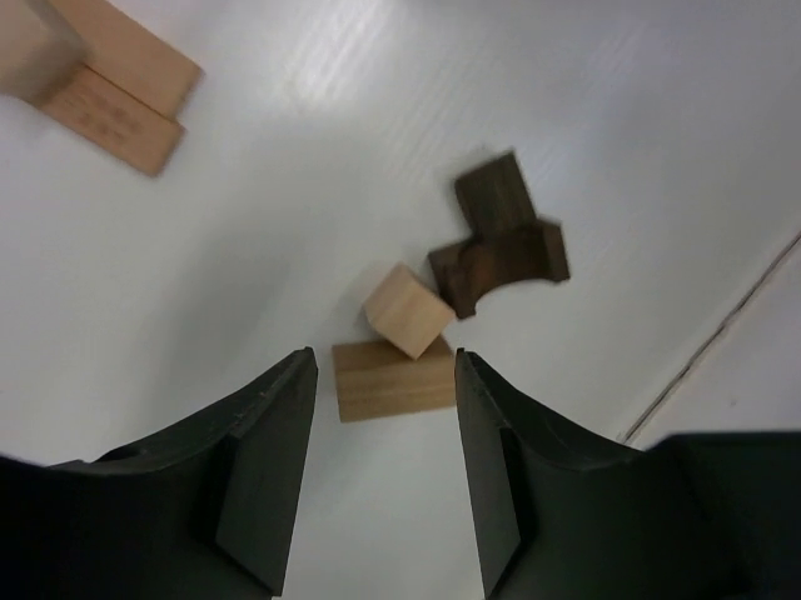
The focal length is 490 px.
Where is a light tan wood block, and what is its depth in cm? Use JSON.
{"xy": [404, 311], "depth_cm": 22.7}
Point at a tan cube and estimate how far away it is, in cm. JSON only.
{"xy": [43, 50], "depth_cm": 15.9}
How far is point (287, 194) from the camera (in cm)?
22.8
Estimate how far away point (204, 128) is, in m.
0.21
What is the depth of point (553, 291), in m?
0.27
